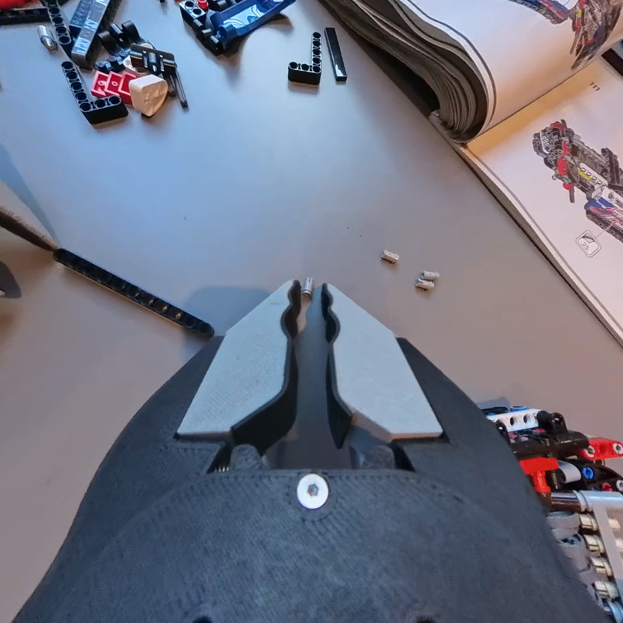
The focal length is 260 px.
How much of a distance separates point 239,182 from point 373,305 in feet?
0.373

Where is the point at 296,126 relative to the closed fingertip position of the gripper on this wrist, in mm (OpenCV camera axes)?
(-10, -113, 27)

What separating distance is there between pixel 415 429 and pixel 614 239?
0.245 m

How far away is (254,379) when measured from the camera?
0.078 metres

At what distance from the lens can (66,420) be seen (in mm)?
123

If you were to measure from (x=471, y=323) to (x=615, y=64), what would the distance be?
31.3 cm

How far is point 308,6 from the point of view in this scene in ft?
0.678

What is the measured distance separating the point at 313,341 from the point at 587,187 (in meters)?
0.239

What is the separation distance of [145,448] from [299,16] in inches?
11.76

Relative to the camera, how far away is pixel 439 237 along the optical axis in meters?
0.175

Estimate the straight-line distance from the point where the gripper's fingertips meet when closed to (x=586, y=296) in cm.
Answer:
18.6

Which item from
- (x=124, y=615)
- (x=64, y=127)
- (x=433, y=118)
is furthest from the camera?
(x=433, y=118)

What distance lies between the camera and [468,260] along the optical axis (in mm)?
173

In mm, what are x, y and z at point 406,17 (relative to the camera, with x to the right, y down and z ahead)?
(62, -192, 171)

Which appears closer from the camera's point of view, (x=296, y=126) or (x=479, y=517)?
(x=479, y=517)

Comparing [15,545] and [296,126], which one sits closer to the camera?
[15,545]

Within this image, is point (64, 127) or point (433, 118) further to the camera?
point (433, 118)

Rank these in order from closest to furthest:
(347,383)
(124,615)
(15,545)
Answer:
(124,615)
(347,383)
(15,545)

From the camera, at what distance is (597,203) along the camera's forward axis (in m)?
0.195

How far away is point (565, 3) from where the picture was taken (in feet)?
0.557

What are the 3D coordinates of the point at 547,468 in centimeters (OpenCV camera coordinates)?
(10.8, 7.2, 12.0)

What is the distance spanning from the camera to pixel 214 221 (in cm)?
15.6

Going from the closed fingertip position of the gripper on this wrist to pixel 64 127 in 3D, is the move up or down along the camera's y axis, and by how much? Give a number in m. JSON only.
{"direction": "up", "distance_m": 0.096}

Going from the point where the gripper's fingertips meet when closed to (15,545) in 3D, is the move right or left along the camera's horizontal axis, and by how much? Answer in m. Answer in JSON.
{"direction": "left", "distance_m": 0.124}

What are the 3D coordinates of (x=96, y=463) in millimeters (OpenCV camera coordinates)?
(-99, 70, 121)

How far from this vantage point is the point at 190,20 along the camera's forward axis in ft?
0.593

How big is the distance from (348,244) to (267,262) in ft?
0.169
